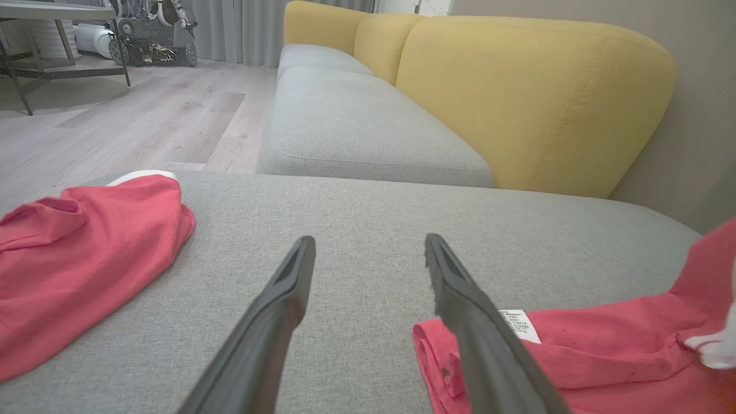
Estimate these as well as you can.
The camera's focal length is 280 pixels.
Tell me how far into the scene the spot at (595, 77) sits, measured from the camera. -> 54.3 cm
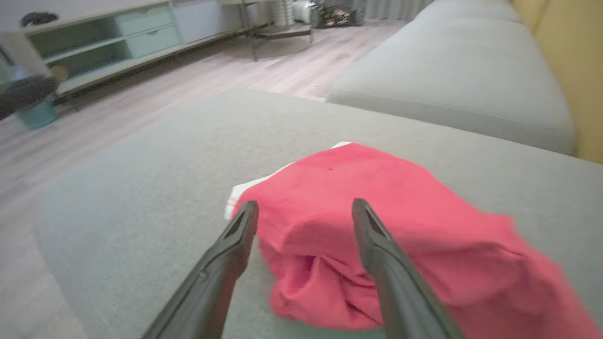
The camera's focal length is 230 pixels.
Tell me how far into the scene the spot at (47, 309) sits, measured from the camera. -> 24.2 cm
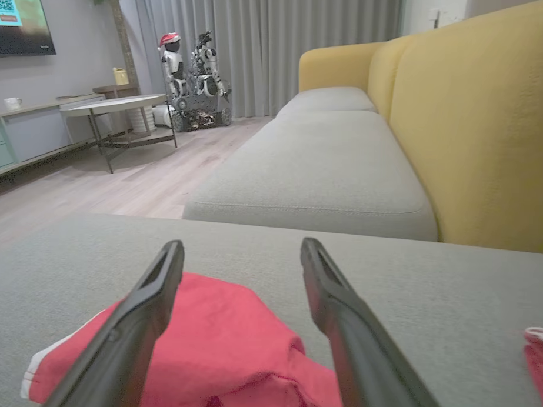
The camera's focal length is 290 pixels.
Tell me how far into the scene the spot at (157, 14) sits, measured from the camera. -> 356.7 cm
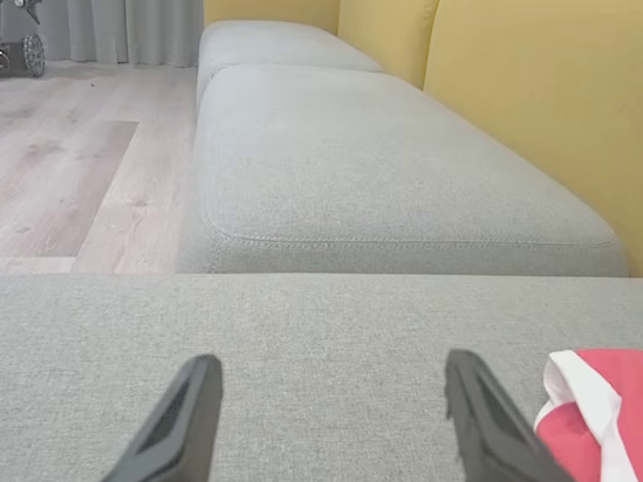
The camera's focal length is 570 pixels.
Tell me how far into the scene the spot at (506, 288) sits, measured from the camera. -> 48.1 cm
